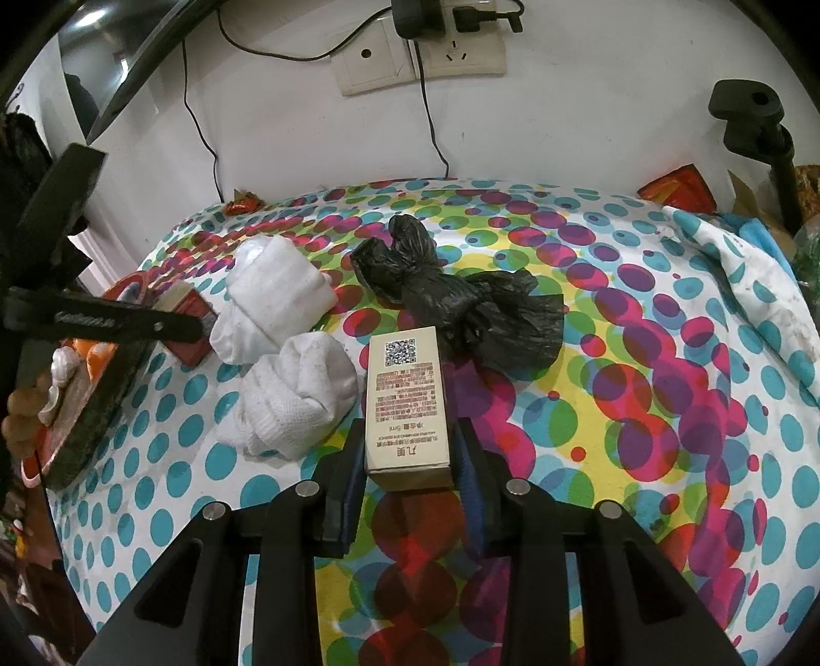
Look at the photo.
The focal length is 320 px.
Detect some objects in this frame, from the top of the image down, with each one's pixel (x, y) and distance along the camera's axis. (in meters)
white cloth: [277, 295]; 0.161 m
black plastic bag: [492, 317]; 0.139 m
white cloth: [290, 400]; 0.118 m

